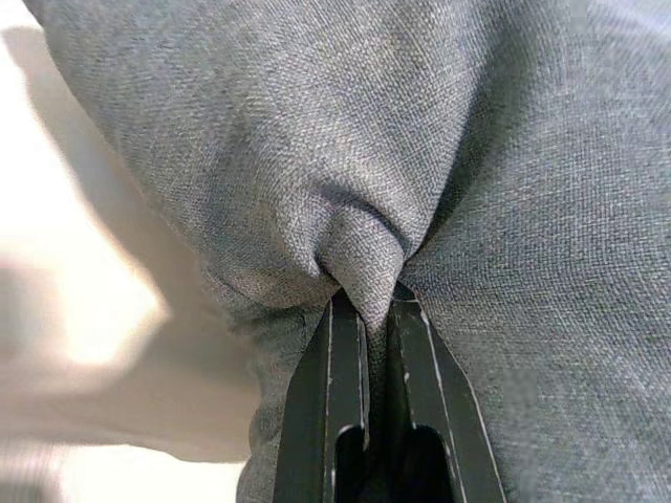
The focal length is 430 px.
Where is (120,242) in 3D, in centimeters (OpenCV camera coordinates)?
(-9.2, -0.2, 18.0)

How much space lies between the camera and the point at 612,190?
0.083 m

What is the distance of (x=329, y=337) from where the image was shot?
0.079 meters

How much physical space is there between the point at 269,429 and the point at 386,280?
0.050 m

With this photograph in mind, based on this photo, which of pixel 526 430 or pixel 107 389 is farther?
pixel 107 389

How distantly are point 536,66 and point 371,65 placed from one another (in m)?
0.031

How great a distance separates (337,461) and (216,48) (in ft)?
0.249

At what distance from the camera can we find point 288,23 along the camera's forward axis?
0.080 metres

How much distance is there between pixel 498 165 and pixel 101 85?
9.0 cm

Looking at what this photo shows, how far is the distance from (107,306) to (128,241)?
28 mm

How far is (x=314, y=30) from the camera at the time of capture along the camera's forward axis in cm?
8.0

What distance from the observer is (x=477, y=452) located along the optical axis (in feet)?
0.205

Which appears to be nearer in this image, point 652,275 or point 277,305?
point 652,275

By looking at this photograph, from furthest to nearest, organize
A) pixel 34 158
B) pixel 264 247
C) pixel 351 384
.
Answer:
pixel 34 158 > pixel 264 247 > pixel 351 384

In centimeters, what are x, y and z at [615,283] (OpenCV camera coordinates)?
(5.3, 0.7, 8.2)

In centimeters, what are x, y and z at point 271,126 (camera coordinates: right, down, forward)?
(-1.2, -2.2, 7.8)

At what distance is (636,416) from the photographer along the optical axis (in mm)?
74

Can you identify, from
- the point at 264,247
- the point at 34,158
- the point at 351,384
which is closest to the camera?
the point at 351,384

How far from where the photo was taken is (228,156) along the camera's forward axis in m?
0.085

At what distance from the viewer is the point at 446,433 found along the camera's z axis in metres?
0.065

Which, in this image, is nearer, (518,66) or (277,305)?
(518,66)

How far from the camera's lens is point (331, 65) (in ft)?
0.265
